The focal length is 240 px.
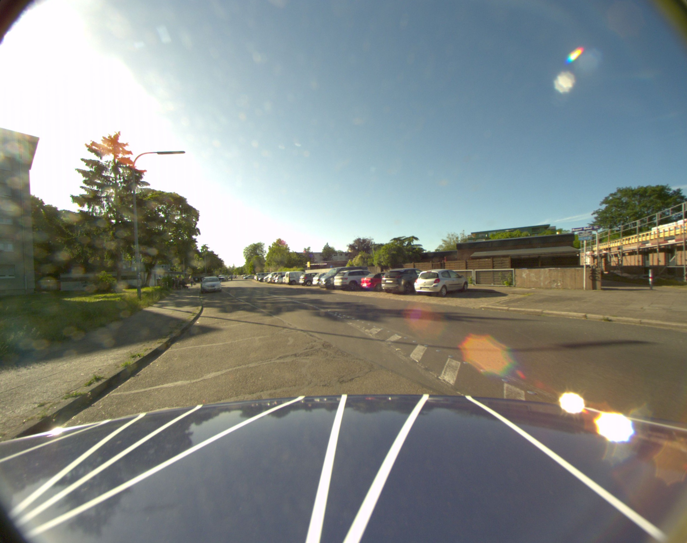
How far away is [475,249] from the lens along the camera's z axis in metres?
20.4

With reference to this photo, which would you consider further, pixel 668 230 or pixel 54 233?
pixel 54 233

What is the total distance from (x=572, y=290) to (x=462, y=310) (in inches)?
318

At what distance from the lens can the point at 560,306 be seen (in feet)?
29.0

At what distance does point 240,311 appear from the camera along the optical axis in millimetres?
11014

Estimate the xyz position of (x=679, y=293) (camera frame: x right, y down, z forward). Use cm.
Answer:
(1439, 82, 1037)

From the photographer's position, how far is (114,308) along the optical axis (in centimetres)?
927

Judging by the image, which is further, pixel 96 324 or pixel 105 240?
pixel 105 240

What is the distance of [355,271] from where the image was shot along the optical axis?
65.4 ft

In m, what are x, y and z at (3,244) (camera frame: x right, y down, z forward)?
(-33.31, -2.92, 23.51)

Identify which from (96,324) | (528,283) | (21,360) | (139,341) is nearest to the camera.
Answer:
(21,360)

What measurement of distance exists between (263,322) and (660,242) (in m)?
24.0

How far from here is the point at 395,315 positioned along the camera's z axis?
8559 mm

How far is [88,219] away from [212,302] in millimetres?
19147

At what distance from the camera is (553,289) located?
1339cm

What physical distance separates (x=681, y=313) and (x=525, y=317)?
375 cm

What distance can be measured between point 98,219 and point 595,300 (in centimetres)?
3787

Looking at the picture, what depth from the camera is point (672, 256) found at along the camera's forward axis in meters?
15.2

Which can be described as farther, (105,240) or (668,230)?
(105,240)

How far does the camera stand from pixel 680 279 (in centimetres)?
1501

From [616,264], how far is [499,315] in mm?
27074

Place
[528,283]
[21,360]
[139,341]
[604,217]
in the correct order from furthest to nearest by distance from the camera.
1. [604,217]
2. [528,283]
3. [139,341]
4. [21,360]

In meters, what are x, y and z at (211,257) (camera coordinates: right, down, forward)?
(-43.17, -5.44, 78.40)
